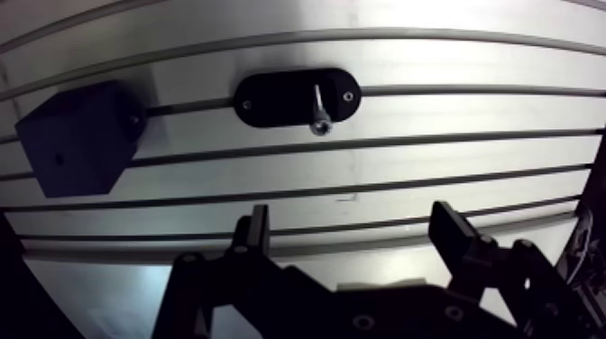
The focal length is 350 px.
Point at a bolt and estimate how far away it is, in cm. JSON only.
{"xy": [318, 113], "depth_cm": 24.4}
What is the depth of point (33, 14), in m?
0.230
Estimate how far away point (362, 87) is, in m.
0.285
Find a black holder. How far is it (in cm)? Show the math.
Pixel: (270, 97)
Opposite edges: (232, 101), (360, 101)
Apparent span = 360 - 232 = 128 px
Physical span: about 10.5 cm
Depth = focal length * physical span / apparent span = 350 * 10.5 / 128 = 28.7 cm
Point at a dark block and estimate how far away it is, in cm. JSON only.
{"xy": [85, 126], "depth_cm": 22.4}
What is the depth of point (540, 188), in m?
0.339
